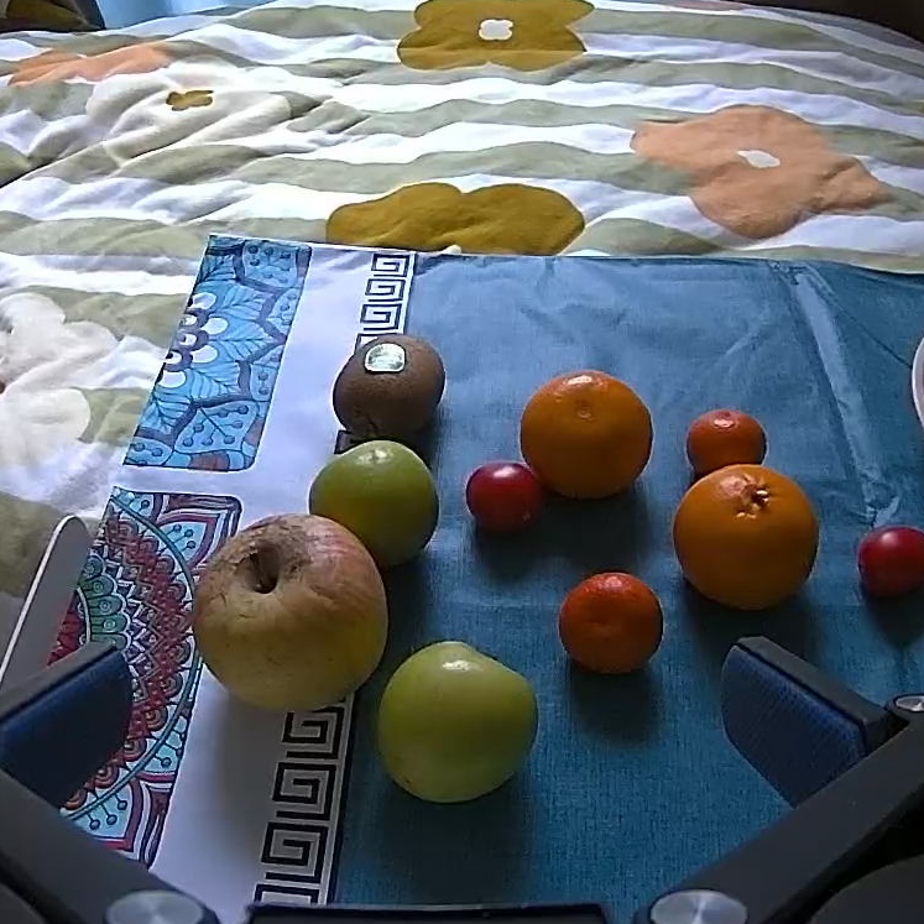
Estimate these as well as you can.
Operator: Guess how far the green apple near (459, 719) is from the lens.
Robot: about 0.297 m
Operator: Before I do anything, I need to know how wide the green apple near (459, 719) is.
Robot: about 0.054 m
